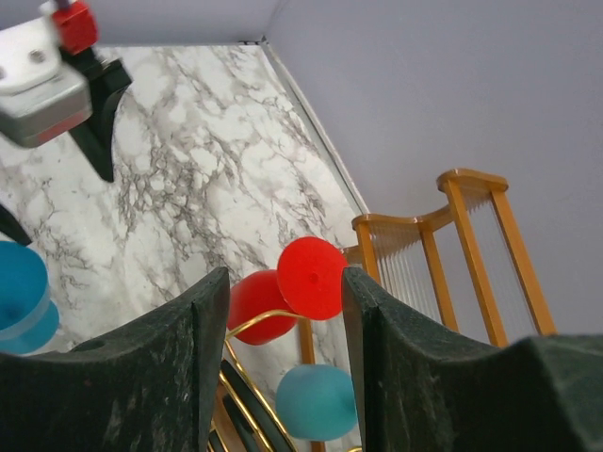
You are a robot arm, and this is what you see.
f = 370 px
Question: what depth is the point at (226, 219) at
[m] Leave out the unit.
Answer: 0.627

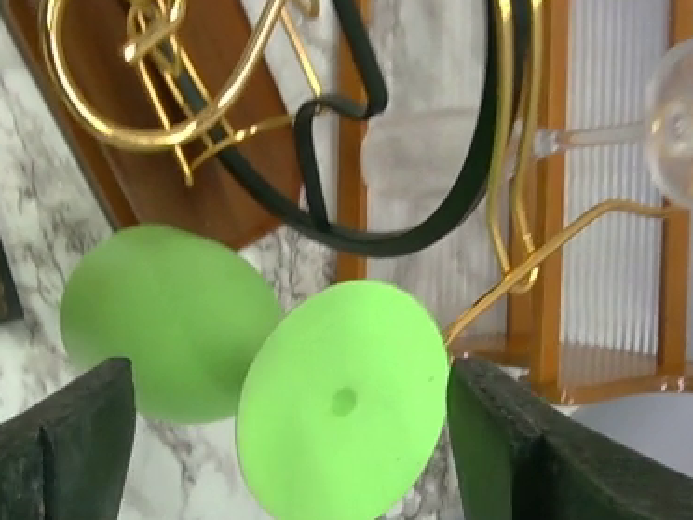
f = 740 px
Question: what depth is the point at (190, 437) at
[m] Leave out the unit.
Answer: 0.465

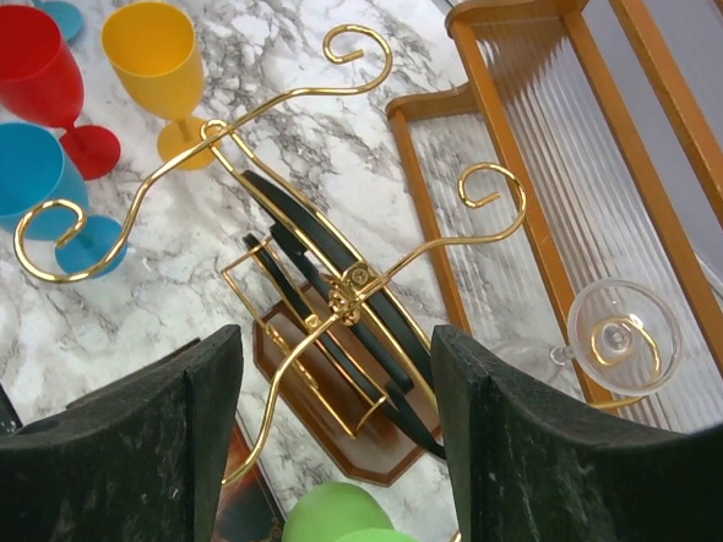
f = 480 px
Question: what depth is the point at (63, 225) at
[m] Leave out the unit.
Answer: 0.404

